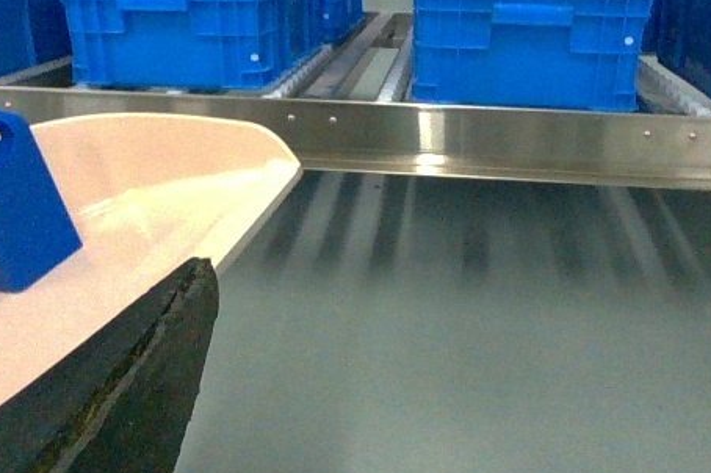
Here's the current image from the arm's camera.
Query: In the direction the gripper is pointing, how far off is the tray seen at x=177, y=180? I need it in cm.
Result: 26.1 cm along the approach axis.
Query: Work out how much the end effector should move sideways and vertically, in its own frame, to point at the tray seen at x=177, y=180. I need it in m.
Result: Move the gripper 0.151 m left and 0.148 m down.
